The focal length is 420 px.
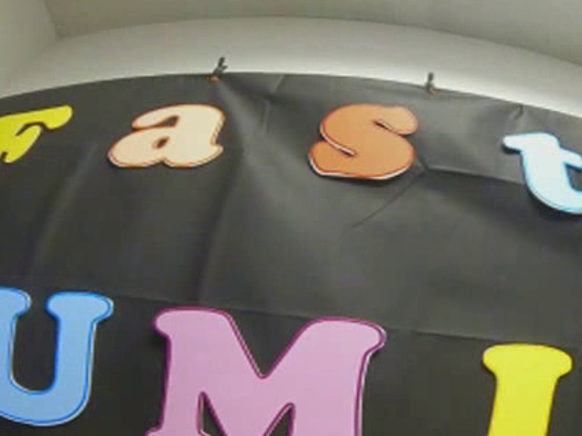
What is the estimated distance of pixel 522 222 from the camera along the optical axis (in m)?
0.69

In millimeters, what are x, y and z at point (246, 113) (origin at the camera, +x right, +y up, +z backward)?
(-100, 261, -843)

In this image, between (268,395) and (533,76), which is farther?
(533,76)

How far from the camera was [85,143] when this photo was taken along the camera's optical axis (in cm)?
81.8

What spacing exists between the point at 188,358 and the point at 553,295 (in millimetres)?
644

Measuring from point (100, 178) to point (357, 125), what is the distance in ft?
1.71

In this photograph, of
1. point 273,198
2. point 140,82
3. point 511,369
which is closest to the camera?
point 511,369

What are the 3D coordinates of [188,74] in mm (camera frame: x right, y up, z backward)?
(-253, 416, -899)

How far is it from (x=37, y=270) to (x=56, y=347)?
0.584ft

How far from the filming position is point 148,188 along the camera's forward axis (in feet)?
2.51

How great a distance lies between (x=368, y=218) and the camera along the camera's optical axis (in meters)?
0.70

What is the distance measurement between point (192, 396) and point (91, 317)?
0.849 feet

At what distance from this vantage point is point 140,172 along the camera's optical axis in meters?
0.78

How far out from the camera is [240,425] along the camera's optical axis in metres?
0.56

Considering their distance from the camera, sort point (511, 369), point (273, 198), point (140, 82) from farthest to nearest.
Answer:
point (140, 82)
point (273, 198)
point (511, 369)

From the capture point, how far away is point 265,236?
27.35 inches

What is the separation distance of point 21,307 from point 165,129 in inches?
19.44

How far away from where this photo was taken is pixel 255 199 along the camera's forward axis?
725 millimetres

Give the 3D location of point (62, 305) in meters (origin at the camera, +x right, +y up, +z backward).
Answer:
(-0.441, -0.140, -0.683)

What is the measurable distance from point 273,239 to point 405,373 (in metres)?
0.33

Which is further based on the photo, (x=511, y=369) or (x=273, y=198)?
(x=273, y=198)

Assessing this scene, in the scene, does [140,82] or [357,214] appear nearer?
[357,214]

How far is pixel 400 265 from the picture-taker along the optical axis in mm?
663
